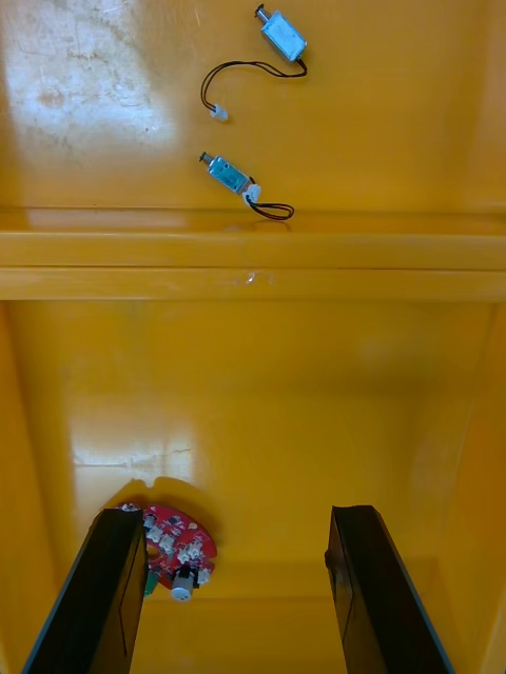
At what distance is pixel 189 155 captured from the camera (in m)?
0.223

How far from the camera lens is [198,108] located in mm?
216

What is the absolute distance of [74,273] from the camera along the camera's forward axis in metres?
0.178

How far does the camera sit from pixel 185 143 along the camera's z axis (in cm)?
22.1

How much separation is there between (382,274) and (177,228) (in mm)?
93

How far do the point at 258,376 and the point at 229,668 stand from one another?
8.41 inches

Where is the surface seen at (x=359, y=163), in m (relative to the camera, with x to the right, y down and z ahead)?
(0.064, -0.090, 0.226)

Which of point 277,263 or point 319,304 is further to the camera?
point 319,304

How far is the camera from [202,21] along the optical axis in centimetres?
20.3

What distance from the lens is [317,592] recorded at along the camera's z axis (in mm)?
333

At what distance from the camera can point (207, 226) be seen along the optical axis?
19.1 centimetres

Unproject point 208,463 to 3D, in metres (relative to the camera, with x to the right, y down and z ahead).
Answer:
(-0.024, 0.096, 0.289)

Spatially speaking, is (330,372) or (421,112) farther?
(330,372)

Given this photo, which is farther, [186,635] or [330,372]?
[186,635]

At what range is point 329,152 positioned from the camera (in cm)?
22.4

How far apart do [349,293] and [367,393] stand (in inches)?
4.42

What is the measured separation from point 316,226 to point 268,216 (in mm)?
39
